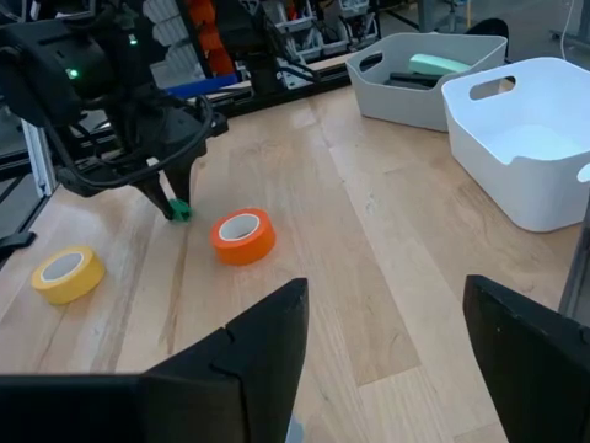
What's the lateral misalignment of the yellow roll at <70, 272> relative to the jaws? Use cm. Just the number. Count left as positive.
=> +28.5
Does the orange tape roll at <242, 231> appear on the left or right relative to the tool tip?
=> left
how much further forward from the fingertips to the orange tape roll at <242, 231>
Use cm. Just the number.
=> 28.2
Forward gap along the approach axis between gripper tips and the yellow roll at <70, 272>? Use cm. Just the number.
=> 25.3
